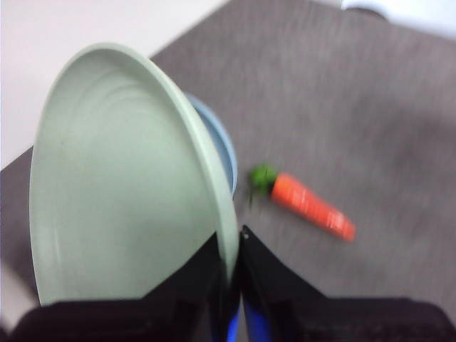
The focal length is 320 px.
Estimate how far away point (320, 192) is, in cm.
52.5
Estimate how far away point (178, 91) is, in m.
0.129
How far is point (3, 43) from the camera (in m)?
0.558
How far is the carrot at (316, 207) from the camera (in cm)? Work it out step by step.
True size ≈ 18.0 cm
Edge pixels: (251, 171), (354, 228)
Size in pixels = √((354 - 251)² + (228 - 171)²) = 118 px
Depth = focal length · true size / size in pixels = 320 · 18.0 / 118 = 48.8 cm
